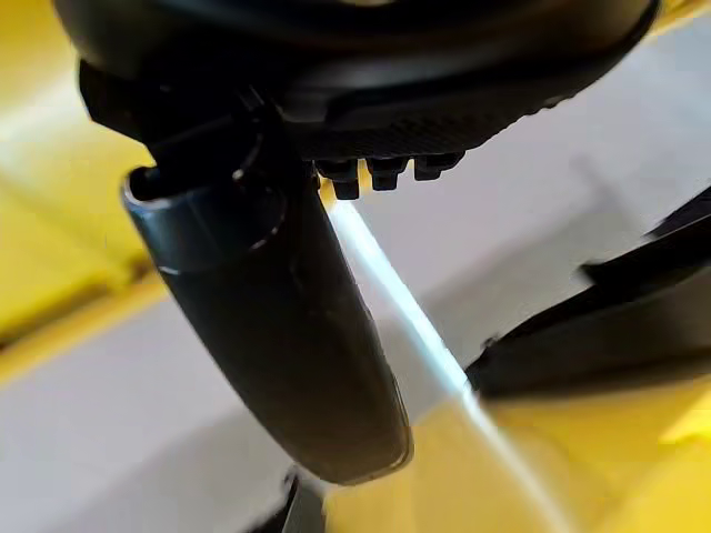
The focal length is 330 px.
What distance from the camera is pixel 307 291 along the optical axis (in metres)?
0.067

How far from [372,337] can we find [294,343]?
2.0cm

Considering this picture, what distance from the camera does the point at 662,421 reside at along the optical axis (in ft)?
0.406

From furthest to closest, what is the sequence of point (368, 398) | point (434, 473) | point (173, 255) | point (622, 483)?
point (434, 473) > point (622, 483) > point (368, 398) > point (173, 255)

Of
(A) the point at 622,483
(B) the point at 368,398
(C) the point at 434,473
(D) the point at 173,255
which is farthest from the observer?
(C) the point at 434,473

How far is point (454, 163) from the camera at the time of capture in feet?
0.383

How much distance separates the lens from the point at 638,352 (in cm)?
15.4

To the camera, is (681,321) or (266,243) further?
(681,321)

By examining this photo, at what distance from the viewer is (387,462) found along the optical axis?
10.3 cm

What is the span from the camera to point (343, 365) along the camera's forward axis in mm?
77

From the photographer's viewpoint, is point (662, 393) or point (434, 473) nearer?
point (662, 393)

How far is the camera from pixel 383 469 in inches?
4.15

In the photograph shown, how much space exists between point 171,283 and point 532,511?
16.0 cm

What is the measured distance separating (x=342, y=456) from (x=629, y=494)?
112 mm

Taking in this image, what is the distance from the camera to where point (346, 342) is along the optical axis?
0.074 meters

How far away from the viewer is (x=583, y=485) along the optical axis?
0.131 metres

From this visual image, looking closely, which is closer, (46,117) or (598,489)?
(598,489)

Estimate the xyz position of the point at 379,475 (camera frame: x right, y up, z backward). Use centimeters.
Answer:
(0.8, -6.4, -10.8)

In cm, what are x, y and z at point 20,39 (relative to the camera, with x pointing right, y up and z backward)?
(-17.0, 12.1, -16.5)

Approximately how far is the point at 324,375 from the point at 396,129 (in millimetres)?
54

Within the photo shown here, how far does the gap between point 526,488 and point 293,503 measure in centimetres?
10.2

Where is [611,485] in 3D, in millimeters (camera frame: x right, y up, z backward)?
(97, -79, -127)

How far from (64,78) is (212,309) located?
8.51 inches
